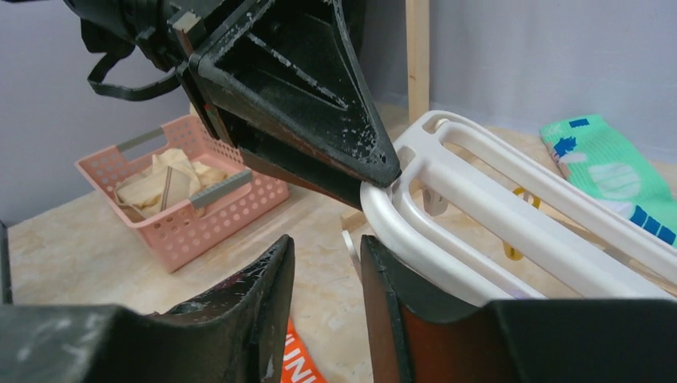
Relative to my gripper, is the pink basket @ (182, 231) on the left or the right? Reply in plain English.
Left.
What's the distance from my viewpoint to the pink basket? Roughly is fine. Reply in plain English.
Roughly 16 in from the viewpoint.
